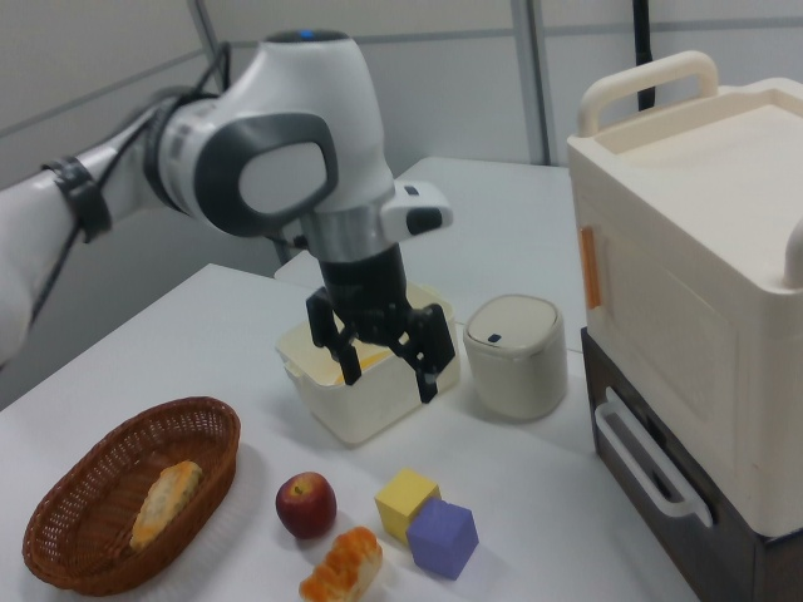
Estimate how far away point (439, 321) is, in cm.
68.6
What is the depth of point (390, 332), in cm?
70.0
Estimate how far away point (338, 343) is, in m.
0.750
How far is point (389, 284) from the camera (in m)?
0.669
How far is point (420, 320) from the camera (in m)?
0.671
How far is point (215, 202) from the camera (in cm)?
54.3
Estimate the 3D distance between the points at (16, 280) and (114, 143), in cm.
15.9
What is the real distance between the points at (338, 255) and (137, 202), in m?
0.170
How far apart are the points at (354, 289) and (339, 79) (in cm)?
18.0
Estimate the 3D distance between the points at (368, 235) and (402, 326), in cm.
10.2
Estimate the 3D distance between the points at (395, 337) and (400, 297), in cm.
4.0
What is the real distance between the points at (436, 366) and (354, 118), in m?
0.236
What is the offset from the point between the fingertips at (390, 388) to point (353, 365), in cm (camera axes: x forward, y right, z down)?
1.5, -3.9, -2.1
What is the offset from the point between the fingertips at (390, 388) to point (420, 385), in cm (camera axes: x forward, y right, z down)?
-4.3, 2.9, -0.7
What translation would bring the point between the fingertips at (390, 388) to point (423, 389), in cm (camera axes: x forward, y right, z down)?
-4.2, 3.1, -0.4
